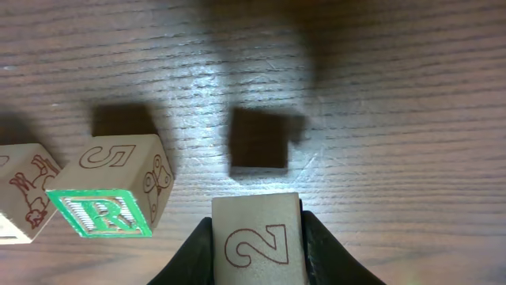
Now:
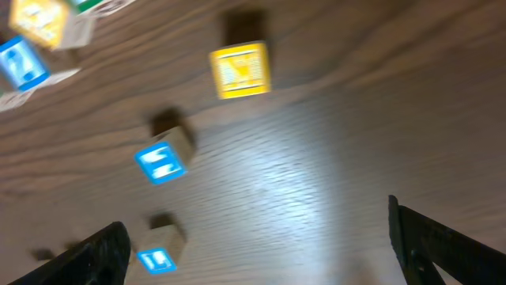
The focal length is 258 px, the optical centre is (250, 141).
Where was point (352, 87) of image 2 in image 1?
out of view
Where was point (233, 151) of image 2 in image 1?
out of view
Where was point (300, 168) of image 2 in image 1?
out of view
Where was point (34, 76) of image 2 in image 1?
out of view
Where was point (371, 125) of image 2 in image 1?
out of view
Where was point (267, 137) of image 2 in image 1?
out of view
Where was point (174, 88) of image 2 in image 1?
out of view
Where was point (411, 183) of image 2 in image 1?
out of view
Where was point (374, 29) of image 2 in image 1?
out of view
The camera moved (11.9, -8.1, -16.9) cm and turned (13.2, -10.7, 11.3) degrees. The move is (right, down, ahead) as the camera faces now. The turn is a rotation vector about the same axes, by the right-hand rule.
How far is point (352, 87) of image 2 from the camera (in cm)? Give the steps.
In image 1: out of view, so can't triangulate
Depth ≈ 18.5 cm
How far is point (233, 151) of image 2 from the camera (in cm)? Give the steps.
In image 1: out of view, so can't triangulate
Depth ≈ 21.7 cm
